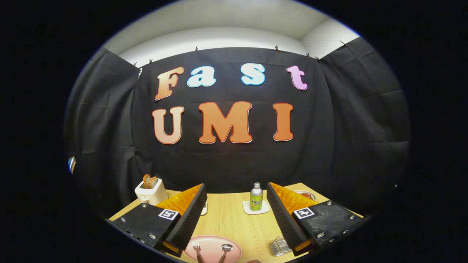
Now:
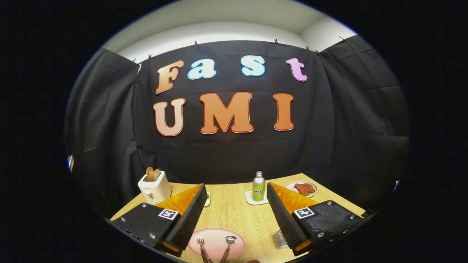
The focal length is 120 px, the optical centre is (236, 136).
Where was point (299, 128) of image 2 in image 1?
[298, 139]
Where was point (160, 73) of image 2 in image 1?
[160, 80]
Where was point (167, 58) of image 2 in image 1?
[167, 64]
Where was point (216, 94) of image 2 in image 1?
[215, 103]
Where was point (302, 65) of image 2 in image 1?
[302, 73]
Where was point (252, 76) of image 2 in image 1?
[251, 85]
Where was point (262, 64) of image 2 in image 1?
[262, 72]
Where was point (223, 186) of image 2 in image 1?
[221, 195]
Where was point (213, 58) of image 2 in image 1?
[213, 65]
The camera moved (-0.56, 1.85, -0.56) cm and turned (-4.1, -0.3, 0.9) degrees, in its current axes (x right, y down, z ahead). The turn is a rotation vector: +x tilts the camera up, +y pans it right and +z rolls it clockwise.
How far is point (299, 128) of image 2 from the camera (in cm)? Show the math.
Same point in image 1: (298, 139)
Lens distortion: too large to triangulate
Depth by eye ≈ 80.2 cm
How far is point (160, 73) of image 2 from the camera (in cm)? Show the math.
Same point in image 1: (160, 80)
Lens distortion: too large to triangulate
Depth by eye ≈ 74.3 cm
